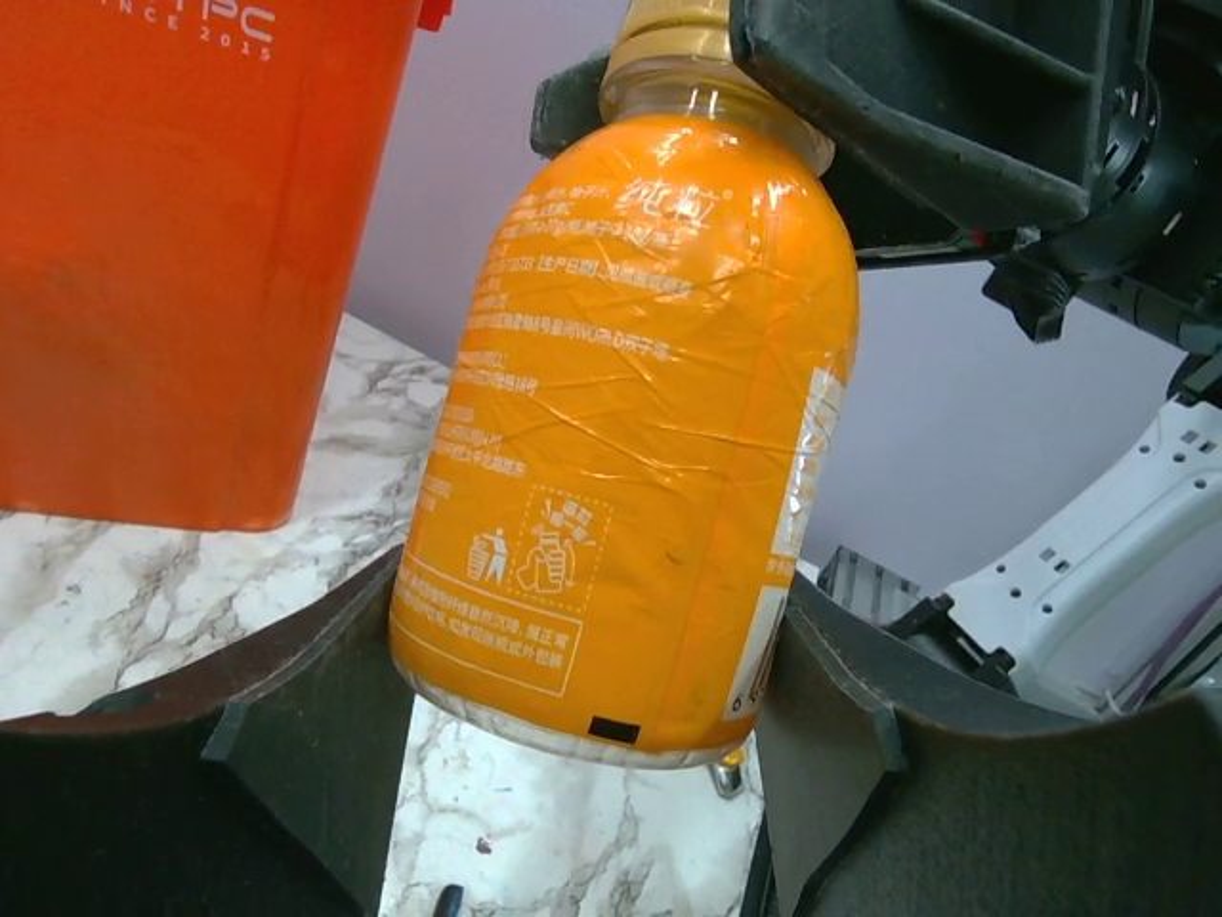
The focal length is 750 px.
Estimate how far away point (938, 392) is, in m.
0.711
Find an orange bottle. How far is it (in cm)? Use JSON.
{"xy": [652, 371], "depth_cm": 9.5}
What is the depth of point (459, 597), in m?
0.099
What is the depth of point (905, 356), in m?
0.707
